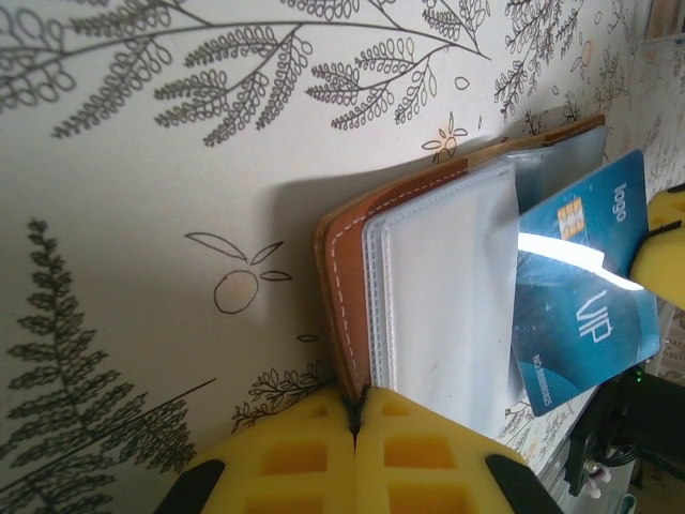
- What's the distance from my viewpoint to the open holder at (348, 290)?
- That's 8.0 centimeters.
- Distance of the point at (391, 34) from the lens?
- Roughly 8.3 centimeters from the viewpoint.
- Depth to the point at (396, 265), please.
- I'd say 8.5 centimeters.
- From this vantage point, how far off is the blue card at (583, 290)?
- The blue card at (583, 290) sits about 13.2 centimeters away.
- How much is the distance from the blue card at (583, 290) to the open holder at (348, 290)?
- Roughly 9.1 centimeters in a straight line.
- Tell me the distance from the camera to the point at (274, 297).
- Looks like 7.8 centimeters.
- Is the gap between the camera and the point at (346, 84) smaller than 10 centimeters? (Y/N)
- Y.
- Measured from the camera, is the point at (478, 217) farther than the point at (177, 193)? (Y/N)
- Y.
